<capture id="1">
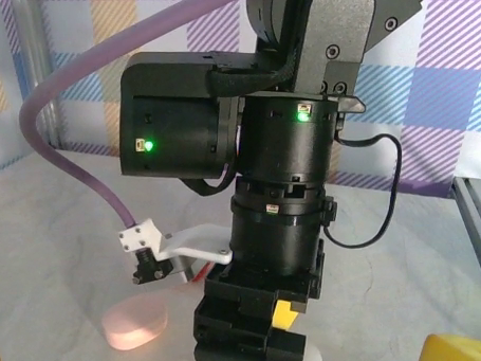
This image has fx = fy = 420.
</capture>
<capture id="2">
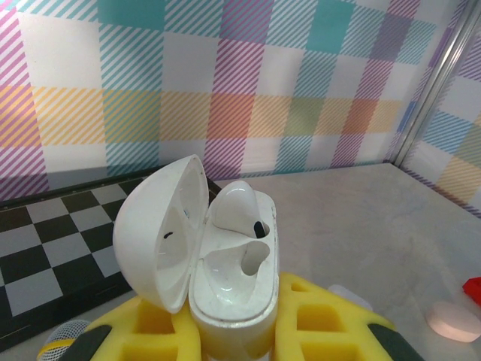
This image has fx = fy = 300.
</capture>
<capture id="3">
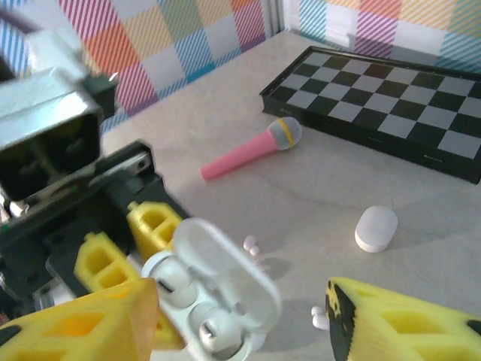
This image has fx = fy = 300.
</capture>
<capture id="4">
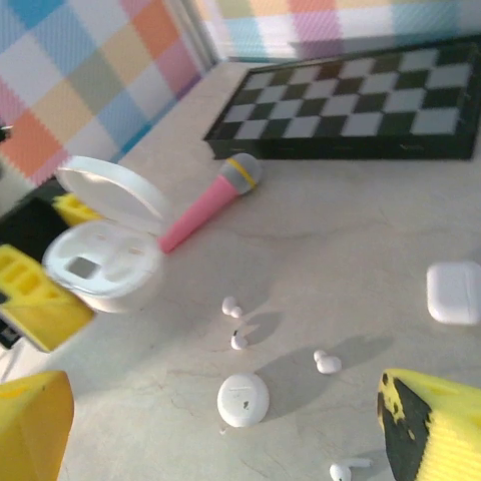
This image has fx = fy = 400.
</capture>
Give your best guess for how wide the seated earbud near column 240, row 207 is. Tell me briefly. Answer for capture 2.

Approximately 0.014 m.

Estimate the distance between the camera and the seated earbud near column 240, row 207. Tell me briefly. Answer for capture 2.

Depth: 0.078 m.

